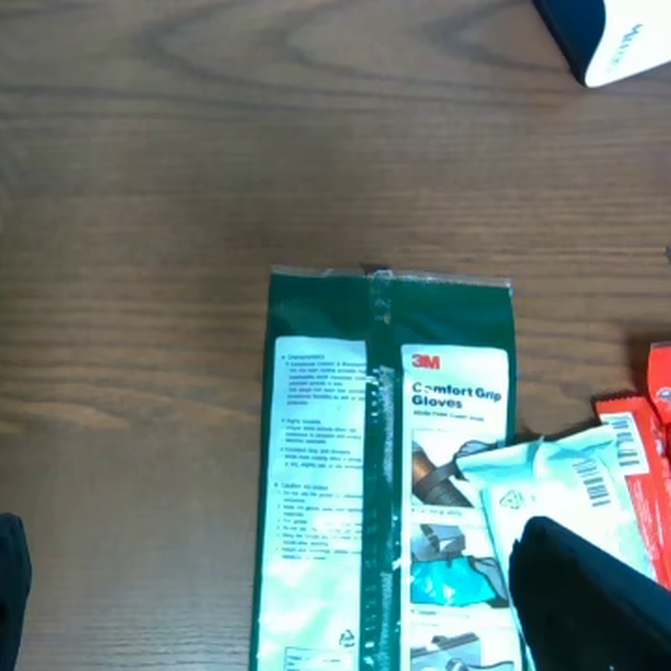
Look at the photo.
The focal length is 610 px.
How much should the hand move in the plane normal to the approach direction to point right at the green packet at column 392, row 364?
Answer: right 2.7 inches and down 3.5 inches
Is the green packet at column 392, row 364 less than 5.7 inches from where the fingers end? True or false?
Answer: false
